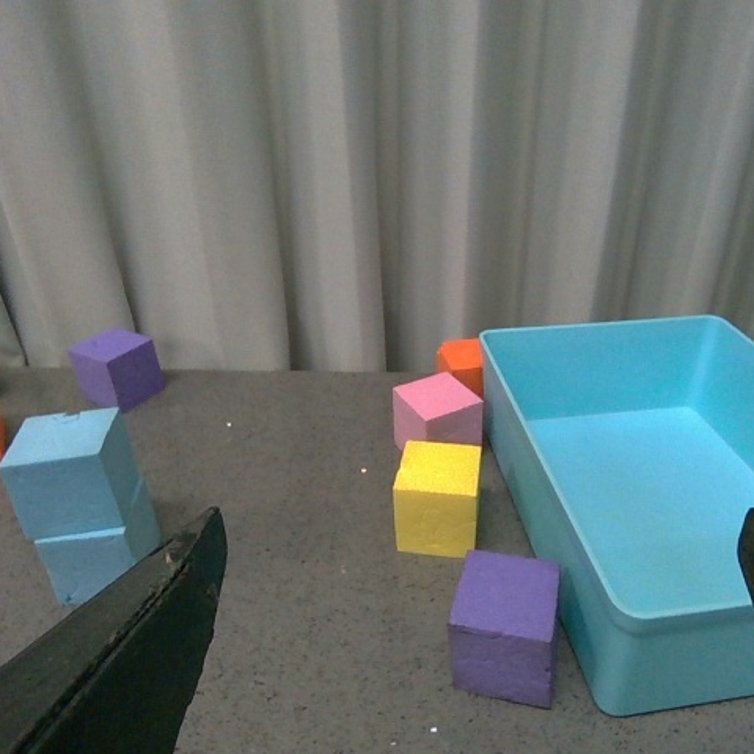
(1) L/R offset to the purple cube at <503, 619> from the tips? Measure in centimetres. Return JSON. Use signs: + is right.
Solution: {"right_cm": 3.8}
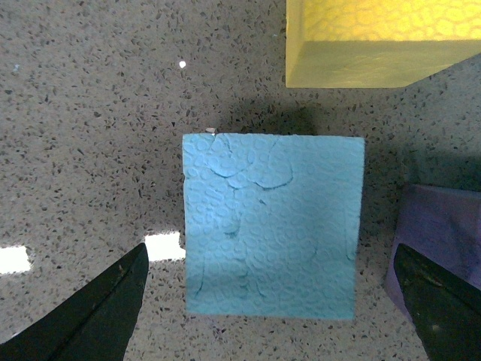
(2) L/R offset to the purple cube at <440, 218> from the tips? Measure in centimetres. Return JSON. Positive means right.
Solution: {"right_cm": 6.7}
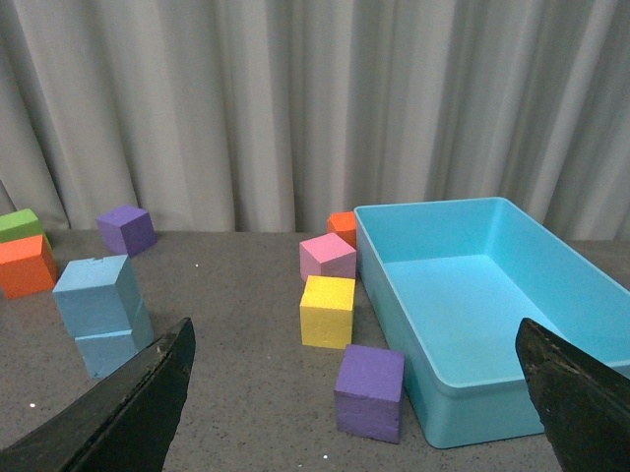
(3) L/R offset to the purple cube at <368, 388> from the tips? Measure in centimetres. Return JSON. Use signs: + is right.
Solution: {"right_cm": 3.8}
